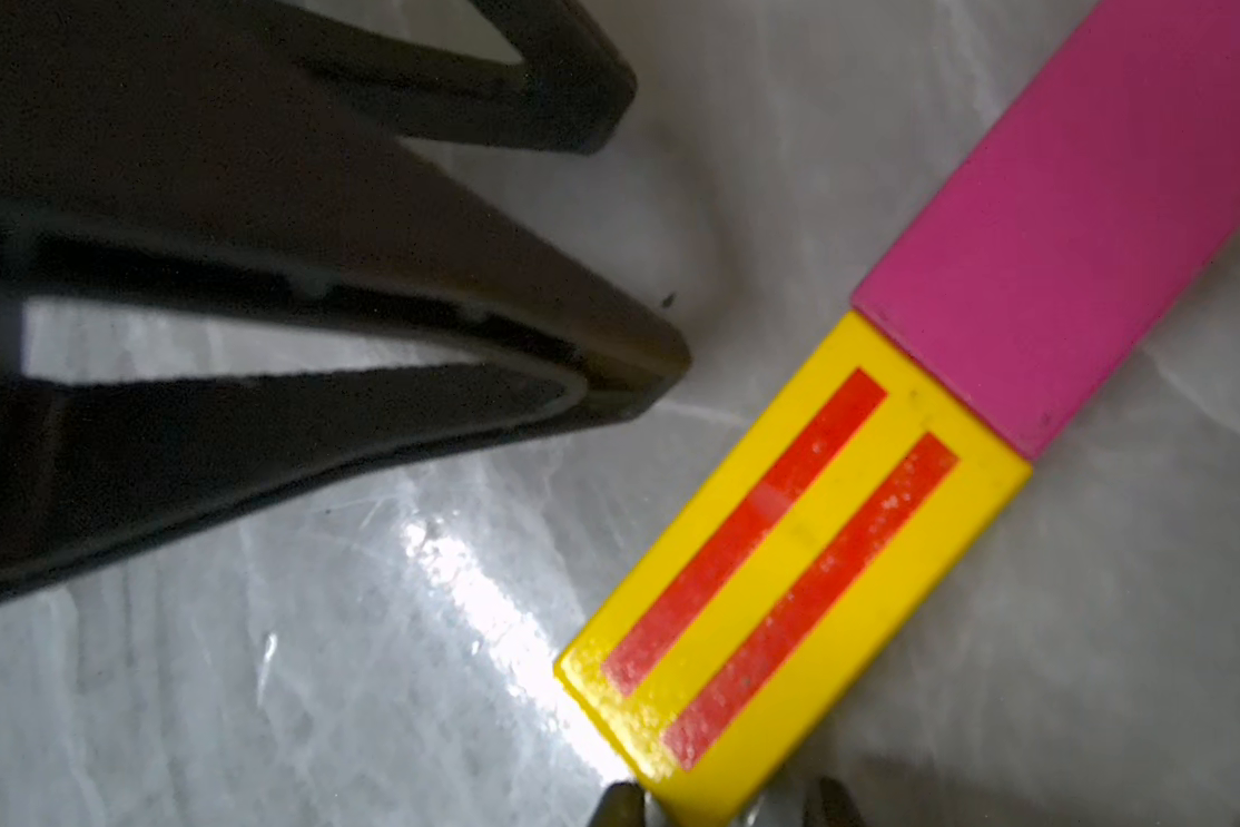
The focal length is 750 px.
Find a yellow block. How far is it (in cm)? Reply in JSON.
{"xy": [862, 484], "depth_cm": 8.9}
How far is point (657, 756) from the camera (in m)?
0.091
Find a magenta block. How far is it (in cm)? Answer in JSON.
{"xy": [1226, 52], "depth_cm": 8.6}
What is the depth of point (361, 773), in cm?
11.5
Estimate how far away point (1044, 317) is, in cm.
8.7
